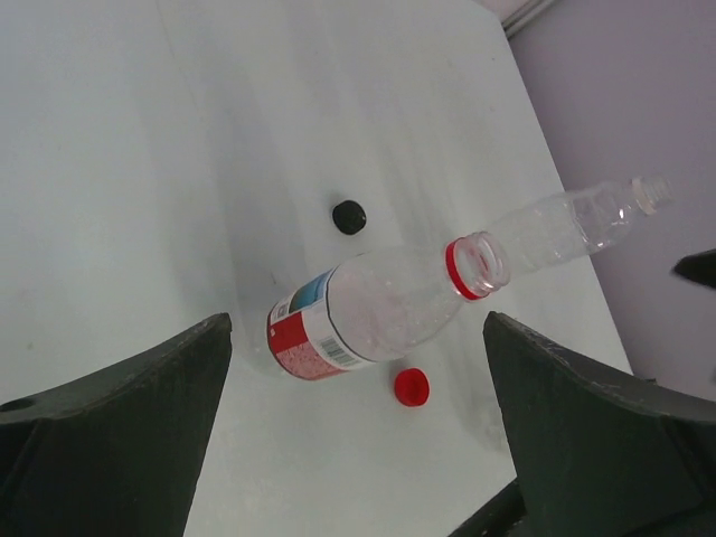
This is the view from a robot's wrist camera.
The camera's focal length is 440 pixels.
**With a dark bar growing down from the image's top, would the bottle at [369, 310] stay uncovered longer than the black cap at [349, 215]?**
yes

**A helper must lay a rope straight from the camera to one object. Which requires the shortest rope, the black cap at [349, 215] or the bottle at [369, 310]?**
the bottle

**If this scene were split into depth-ordered layers for compositing, would the layer for the bottle at [369, 310] sit below the layer for the small round red plastic cap at [411, 386]?**
no

